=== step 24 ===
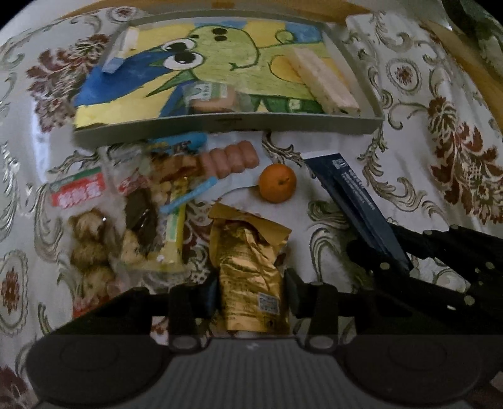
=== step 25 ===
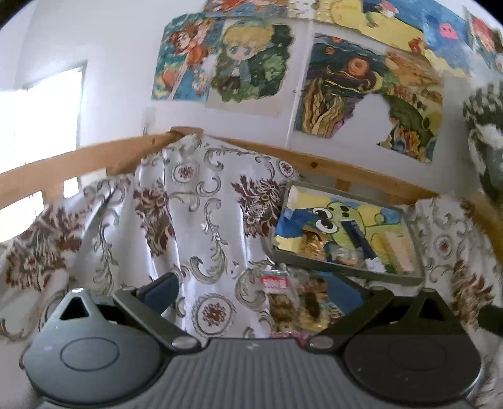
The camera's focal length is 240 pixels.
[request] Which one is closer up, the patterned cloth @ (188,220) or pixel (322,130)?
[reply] The patterned cloth @ (188,220).
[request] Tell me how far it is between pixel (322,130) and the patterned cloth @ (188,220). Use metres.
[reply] 0.528m.
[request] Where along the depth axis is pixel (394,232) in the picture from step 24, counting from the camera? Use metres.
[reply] 0.168m.
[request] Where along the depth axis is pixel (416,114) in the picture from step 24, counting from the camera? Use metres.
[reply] 0.259m.
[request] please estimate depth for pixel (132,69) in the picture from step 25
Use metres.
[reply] 0.718m.
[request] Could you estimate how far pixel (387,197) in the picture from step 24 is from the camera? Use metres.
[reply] 0.220m.
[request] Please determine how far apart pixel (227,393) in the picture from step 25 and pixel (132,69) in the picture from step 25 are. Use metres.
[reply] 1.065m.
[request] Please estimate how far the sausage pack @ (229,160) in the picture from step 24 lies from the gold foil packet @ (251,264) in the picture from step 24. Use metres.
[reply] 0.123m.
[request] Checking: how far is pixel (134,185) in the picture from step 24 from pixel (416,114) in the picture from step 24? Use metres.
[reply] 0.377m.
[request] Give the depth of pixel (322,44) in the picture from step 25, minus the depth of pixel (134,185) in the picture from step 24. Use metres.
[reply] 0.394m.
